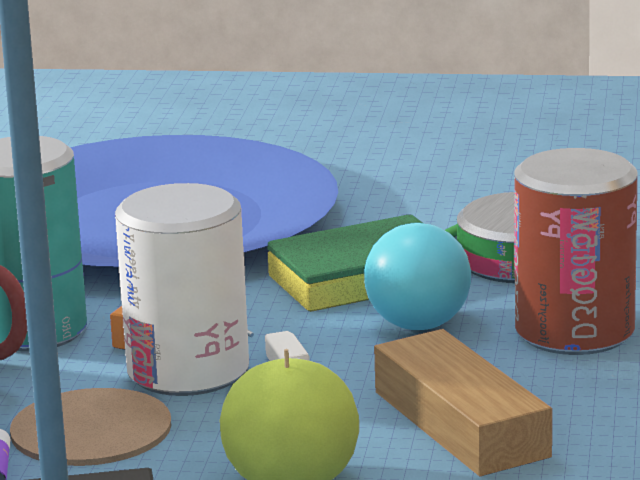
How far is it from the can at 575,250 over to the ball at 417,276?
0.3 feet
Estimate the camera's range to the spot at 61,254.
4.7 feet
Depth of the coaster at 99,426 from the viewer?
4.4 feet
